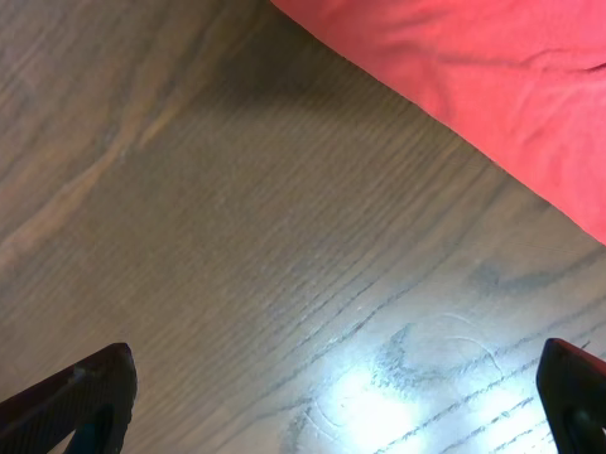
Q1. State the lateral offset of the fabric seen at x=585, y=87 with respect to the gripper tips.
A1. Right: 5.1 inches

Q2. vertical offset, wrist-cam image, gripper line to the fabric
A2. Up: 1.9 inches

Q3. The fabric: how far in front of the fingers, along the direction the hand points?
A3. 5.9 inches

